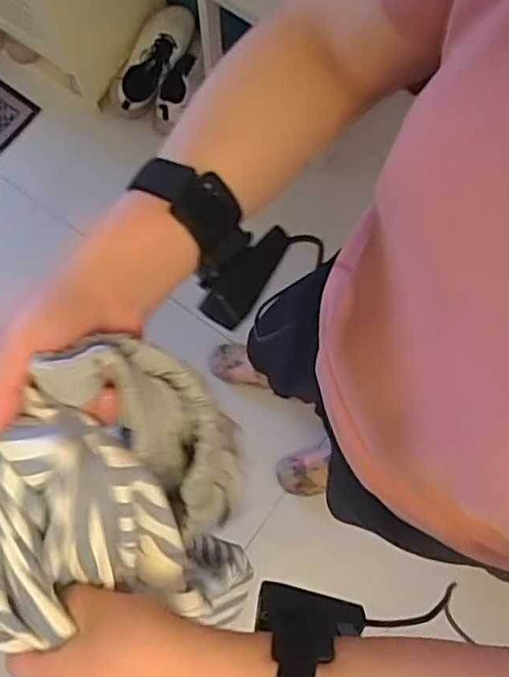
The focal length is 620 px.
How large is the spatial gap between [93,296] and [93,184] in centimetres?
143.3

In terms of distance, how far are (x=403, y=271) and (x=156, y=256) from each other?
14.0 centimetres

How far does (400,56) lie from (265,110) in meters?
0.08

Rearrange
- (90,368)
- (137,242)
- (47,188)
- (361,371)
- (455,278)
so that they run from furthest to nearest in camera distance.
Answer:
(47,188) → (361,371) → (137,242) → (90,368) → (455,278)

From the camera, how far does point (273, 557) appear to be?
62.67 inches

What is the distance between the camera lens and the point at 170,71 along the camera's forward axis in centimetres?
155.4

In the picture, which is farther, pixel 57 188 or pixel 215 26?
pixel 57 188

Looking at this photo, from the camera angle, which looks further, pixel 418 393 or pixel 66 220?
pixel 66 220

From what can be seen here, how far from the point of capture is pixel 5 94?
1665 millimetres

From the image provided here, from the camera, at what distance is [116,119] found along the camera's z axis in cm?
165.4

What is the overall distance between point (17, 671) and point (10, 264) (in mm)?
1467

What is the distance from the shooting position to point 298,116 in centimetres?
37.1

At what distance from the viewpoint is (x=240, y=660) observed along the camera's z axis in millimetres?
331

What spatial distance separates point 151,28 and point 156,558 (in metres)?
1.48

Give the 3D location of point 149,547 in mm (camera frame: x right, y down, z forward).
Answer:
(-67, 134, 389)

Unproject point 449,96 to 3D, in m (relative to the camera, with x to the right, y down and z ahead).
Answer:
(0.081, -0.100, 0.263)

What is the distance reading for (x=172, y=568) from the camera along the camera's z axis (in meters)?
0.40

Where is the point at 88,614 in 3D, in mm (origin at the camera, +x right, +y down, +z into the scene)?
(-99, 166, 364)

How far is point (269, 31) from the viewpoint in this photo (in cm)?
36.9

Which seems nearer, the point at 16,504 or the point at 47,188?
the point at 16,504

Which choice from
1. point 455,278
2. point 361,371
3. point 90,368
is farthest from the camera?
point 361,371

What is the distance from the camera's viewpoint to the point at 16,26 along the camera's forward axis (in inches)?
59.40

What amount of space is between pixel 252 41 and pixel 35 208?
140.2 centimetres
